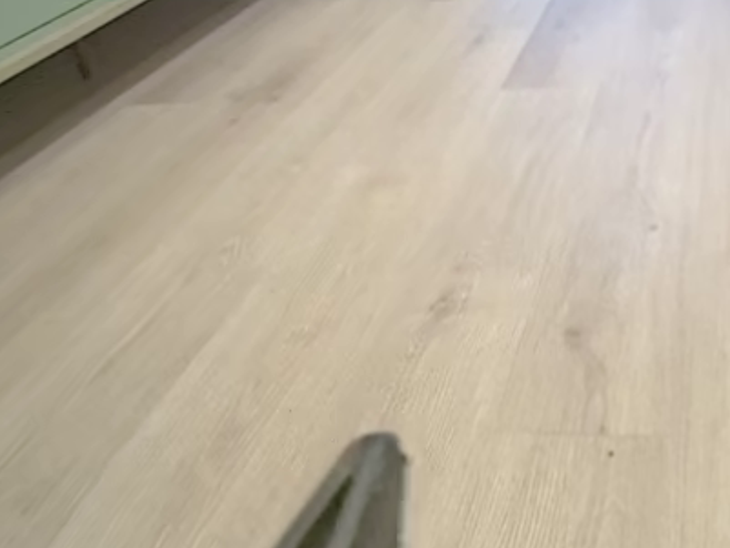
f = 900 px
Of the surface at (95, 175) and the surface at (53, 110), the more remote from the camera is the surface at (53, 110).
In this image, the depth of the surface at (670, 539) is roughly 0.71 meters.
The surface at (95, 175) and the surface at (381, 22) are 0.83 meters apart.
Comparing how far the surface at (423, 73) and the surface at (499, 110) are from the camera, the farther is the surface at (423, 73).
From the viewpoint of this photo, the surface at (381, 22) is 2.22 meters away.
The surface at (15, 212) lies at roughly 1.61 meters from the camera.
